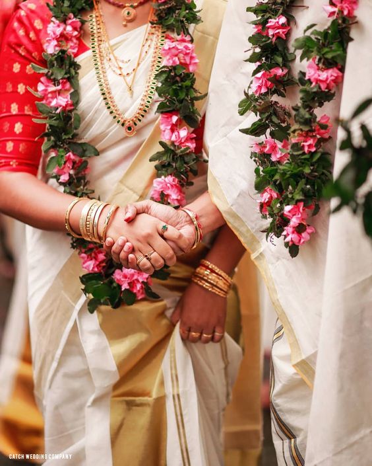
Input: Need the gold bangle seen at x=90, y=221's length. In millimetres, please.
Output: That's around 64 millimetres.
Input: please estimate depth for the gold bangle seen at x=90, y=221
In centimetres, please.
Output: 151.0 centimetres from the camera.
